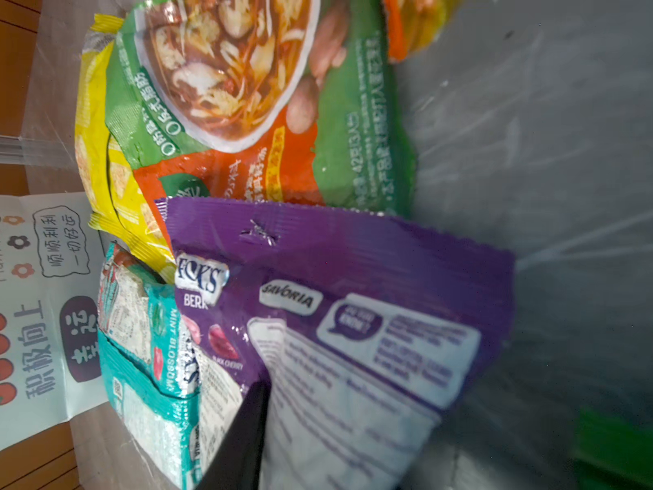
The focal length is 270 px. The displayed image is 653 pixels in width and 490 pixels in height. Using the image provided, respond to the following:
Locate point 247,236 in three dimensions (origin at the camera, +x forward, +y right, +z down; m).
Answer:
(0.093, -0.028, -0.003)

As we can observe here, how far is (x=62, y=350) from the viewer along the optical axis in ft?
0.69

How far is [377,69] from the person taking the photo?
0.261 feet

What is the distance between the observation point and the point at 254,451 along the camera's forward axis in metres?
0.07

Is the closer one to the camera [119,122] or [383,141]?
[383,141]

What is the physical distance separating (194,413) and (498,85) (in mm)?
186

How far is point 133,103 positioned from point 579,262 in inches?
7.02

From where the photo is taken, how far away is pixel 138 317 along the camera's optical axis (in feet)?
0.53

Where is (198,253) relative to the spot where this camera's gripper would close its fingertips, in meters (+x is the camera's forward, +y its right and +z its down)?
(0.013, -0.042, -0.045)

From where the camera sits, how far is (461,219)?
3.29 inches

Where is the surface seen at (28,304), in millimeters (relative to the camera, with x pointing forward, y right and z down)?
(199, -243, 45)

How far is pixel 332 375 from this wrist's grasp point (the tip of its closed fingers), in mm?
42

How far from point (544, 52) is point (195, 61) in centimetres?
12.9

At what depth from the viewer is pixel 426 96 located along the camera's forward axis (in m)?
0.09

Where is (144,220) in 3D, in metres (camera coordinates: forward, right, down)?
(0.148, -0.106, -0.013)

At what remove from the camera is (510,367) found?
0.08m

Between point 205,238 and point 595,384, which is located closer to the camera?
point 595,384

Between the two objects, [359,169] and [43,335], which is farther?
[43,335]

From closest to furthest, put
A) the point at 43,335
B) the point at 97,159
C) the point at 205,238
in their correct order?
the point at 205,238 < the point at 97,159 < the point at 43,335

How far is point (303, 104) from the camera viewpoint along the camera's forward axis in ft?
0.31

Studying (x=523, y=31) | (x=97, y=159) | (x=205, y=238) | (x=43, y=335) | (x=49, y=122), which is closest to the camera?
(x=523, y=31)

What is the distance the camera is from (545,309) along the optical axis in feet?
0.25

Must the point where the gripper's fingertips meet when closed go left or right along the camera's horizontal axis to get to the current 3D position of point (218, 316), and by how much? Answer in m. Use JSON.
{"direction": "left", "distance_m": 0.028}

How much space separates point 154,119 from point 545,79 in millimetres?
148

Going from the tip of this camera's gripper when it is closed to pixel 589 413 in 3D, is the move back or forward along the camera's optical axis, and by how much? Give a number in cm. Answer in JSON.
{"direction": "back", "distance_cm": 2.1}

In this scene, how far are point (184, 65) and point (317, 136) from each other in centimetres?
8.5
